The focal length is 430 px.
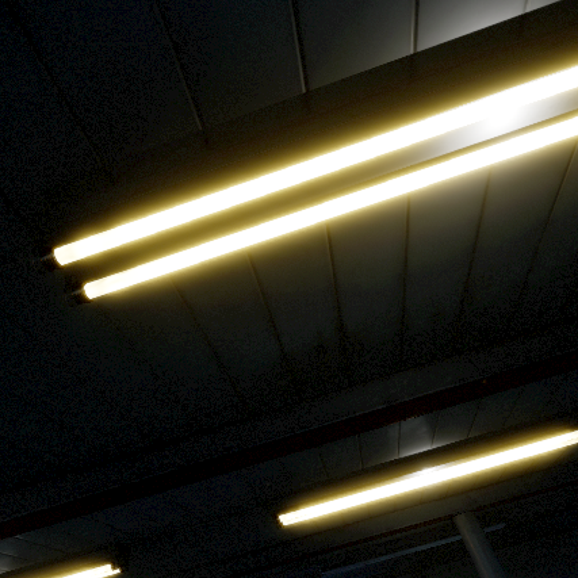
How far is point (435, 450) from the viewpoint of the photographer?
13.6ft

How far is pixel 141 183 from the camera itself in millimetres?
1333

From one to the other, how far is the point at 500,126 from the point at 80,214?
1.36 m

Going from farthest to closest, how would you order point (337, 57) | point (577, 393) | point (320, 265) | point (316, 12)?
1. point (577, 393)
2. point (320, 265)
3. point (337, 57)
4. point (316, 12)

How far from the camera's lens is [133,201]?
1.30 meters

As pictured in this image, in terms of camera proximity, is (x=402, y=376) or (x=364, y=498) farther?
(x=364, y=498)

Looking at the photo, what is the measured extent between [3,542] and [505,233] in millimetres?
4326

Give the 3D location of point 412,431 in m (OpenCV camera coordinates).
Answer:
(0.99, 1.17, 3.65)

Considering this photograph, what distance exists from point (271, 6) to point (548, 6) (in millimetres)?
826

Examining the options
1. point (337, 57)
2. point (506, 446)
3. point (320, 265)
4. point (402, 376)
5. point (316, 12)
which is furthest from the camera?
point (506, 446)

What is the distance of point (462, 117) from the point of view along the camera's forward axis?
4.31 feet

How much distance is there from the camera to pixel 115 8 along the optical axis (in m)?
1.05

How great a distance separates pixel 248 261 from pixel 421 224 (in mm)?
742

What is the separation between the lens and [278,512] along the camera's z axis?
4078mm

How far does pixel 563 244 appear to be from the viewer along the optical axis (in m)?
2.27

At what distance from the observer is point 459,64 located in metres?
1.41

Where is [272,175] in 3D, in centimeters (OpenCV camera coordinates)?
(-5, -33, 129)

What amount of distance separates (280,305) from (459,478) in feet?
13.8

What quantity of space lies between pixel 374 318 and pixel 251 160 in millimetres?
1263

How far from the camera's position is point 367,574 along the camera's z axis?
8284 millimetres

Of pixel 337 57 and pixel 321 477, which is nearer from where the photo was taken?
pixel 337 57

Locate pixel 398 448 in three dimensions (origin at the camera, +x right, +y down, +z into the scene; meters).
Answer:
(0.94, 1.41, 3.89)

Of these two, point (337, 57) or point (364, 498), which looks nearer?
point (337, 57)
